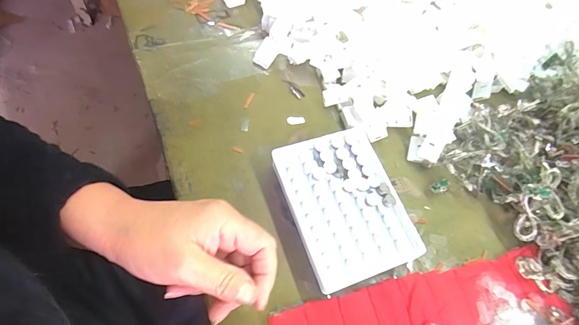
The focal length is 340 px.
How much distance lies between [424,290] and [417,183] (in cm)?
10.9

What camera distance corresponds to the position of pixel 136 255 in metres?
0.216

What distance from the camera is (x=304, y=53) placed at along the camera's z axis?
398 mm

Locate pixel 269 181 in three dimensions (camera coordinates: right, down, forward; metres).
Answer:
(-0.019, 0.019, 0.325)

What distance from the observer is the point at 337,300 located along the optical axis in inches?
11.11

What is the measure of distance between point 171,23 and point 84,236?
27.1cm

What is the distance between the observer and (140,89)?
3.813 feet

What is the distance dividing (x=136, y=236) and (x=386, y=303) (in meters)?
0.203

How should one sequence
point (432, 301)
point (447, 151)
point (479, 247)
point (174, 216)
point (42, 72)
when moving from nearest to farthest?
point (174, 216), point (432, 301), point (479, 247), point (447, 151), point (42, 72)

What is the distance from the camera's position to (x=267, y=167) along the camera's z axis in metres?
0.332

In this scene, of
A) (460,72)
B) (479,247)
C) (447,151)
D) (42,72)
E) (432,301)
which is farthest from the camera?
(42,72)

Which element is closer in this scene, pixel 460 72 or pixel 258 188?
pixel 258 188

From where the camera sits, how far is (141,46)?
0.375 m

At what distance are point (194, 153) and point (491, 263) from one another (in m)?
0.296

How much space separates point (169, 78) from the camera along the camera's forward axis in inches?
14.27

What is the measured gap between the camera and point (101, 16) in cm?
131.9

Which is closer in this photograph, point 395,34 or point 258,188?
point 258,188

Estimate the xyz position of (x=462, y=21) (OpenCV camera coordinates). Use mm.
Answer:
(215, -176, 426)

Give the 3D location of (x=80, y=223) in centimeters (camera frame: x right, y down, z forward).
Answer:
(-13.9, 4.1, 22.8)

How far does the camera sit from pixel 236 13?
0.423 m

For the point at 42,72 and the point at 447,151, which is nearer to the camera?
the point at 447,151

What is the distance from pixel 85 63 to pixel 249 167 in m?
1.105

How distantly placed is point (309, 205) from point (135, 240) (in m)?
0.142
